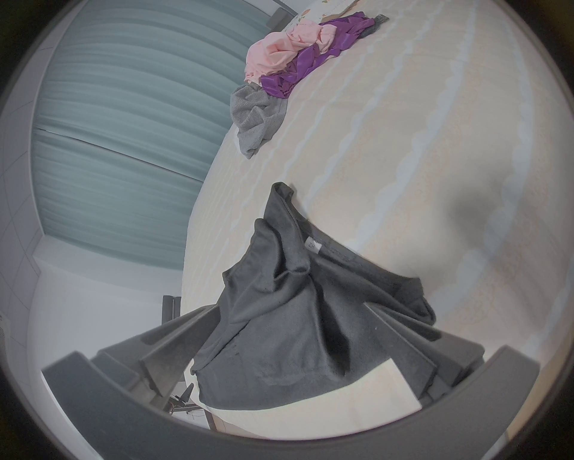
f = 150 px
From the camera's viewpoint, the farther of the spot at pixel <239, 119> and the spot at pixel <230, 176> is the spot at pixel <230, 176>.
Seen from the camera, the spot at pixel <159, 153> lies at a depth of 109.2 cm.
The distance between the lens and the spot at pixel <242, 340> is 19.0 cm.
